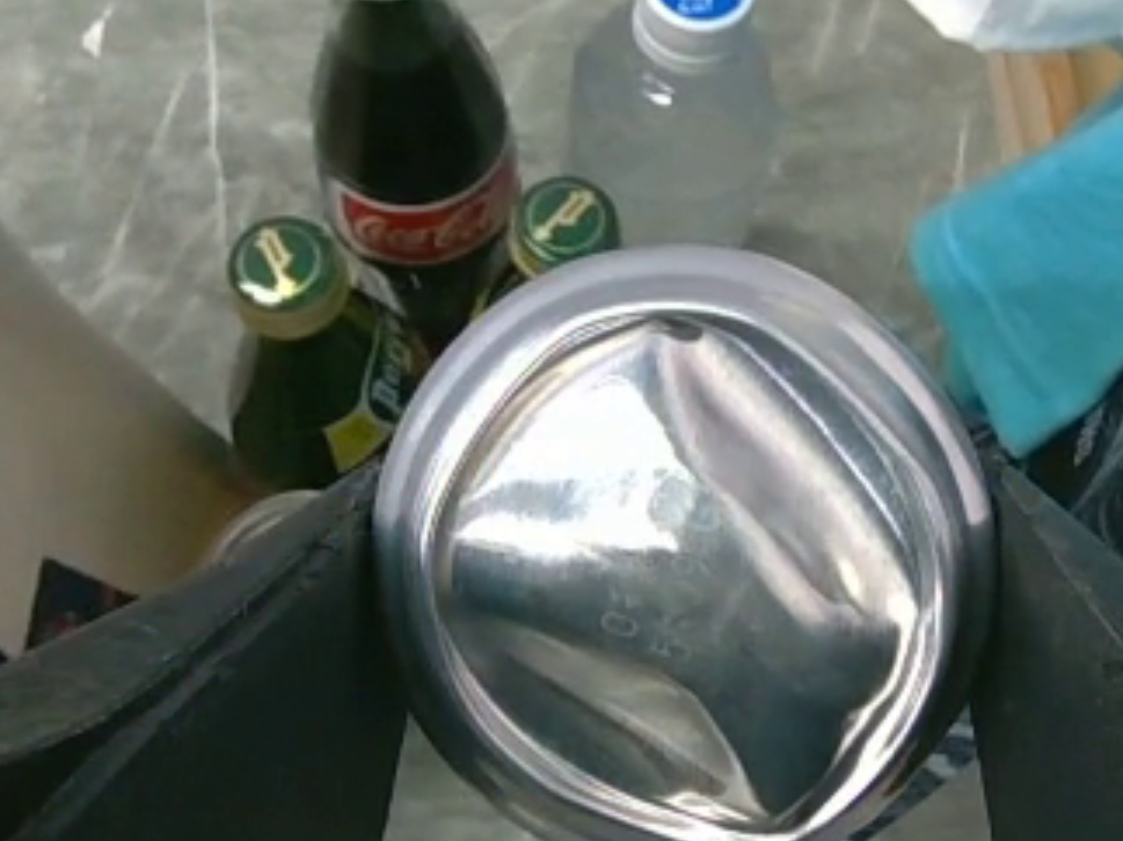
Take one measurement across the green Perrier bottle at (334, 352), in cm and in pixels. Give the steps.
True span ~ 5.0 cm
Edges: (241, 352), (415, 352)
Span in the image = 415 - 241 = 174 px
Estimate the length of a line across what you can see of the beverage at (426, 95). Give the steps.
True span ~ 5.0 cm
Edges: (313, 114), (499, 83)
Span in the image = sqrt((499 - 313)**2 + (114 - 83)**2) = 189 px
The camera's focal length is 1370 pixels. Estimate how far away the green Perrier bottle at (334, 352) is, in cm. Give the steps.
Distance = focal length * true span / span in the image = 1370 * 5.0 / 174 = 39.4 cm
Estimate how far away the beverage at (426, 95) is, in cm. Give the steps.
Distance = focal length * true span / span in the image = 1370 * 5.0 / 189 = 36.2 cm
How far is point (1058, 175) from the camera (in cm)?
27.9
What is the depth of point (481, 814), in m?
0.460
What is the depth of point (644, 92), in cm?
37.6
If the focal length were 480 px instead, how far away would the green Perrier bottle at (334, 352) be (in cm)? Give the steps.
Distance = focal length * true span / span in the image = 480 * 5.0 / 174 = 13.8 cm
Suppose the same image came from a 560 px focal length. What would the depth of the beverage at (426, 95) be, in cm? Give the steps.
Distance = focal length * true span / span in the image = 560 * 5.0 / 189 = 14.8 cm
